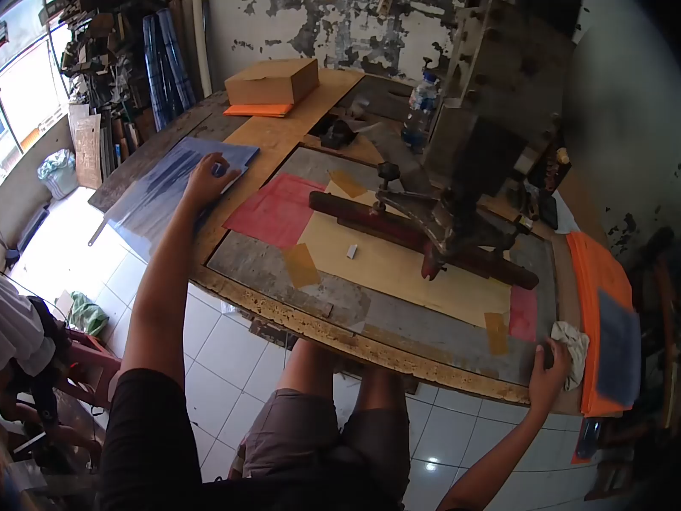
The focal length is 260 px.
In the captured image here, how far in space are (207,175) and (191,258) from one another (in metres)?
0.174

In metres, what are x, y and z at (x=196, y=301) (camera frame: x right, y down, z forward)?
(-0.793, 0.258, 1.284)

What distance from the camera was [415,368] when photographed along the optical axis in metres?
0.384

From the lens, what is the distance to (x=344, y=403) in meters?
1.091

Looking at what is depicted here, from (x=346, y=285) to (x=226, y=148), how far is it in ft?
1.590

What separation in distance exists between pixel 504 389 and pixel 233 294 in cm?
51.9

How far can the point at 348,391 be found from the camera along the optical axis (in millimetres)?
1149

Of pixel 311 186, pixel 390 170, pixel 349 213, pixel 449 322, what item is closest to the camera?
pixel 390 170

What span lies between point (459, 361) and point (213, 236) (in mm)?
510

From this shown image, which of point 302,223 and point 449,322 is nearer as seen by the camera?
point 449,322

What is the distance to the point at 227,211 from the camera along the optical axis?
0.508 metres

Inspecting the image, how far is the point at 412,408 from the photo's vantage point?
3.618 ft

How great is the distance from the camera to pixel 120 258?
1421 millimetres

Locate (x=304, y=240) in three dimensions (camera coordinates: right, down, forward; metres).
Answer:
(-0.066, -0.028, 0.483)

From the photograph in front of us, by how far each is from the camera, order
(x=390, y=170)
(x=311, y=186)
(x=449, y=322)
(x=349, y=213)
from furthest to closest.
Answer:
(x=311, y=186), (x=349, y=213), (x=449, y=322), (x=390, y=170)

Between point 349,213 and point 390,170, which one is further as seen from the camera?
point 349,213

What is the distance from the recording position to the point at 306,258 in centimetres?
46.5

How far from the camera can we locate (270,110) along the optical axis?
2.319 ft

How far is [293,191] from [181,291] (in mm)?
308

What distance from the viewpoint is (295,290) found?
0.429 meters

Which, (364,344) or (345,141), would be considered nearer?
(364,344)

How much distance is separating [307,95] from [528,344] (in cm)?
97.6

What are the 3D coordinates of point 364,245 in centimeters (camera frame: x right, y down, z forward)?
(4.5, -1.9, 48.6)
